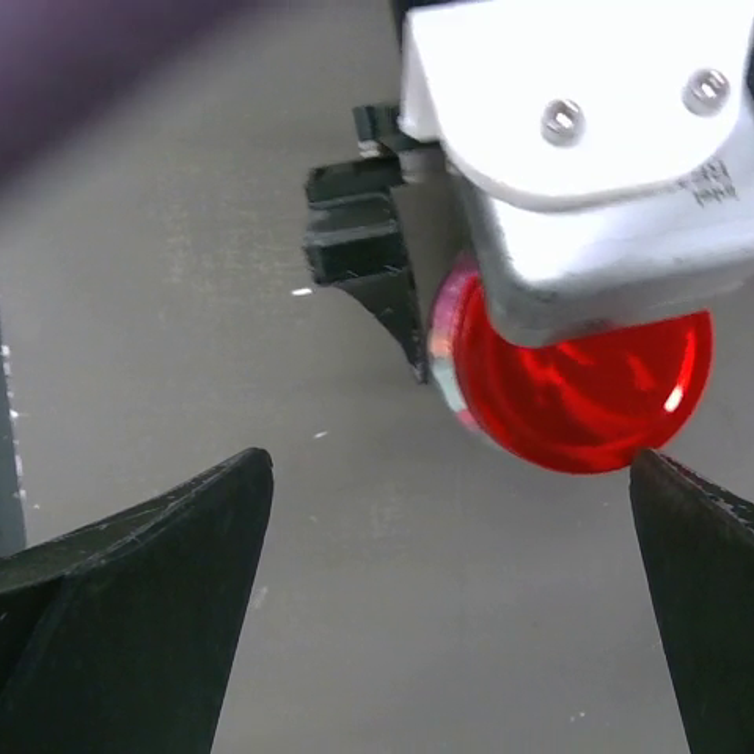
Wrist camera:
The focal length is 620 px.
The axial distance from the jaws to the red lid @ [578, 404] is 13 mm.
With respect to the gripper tips, the lateral displacement of the red lid @ [578, 404] is 32 mm right.
